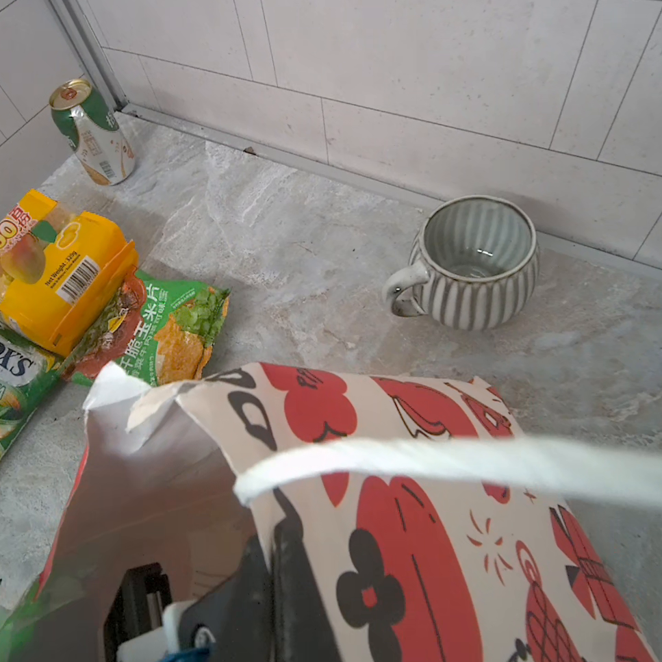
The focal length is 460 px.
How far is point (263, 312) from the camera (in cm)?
46.9
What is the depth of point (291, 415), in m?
0.137
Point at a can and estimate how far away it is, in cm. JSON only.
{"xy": [79, 111], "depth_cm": 53.9}
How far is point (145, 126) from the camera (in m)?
0.683
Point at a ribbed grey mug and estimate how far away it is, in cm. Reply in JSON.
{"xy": [467, 279], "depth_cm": 34.9}
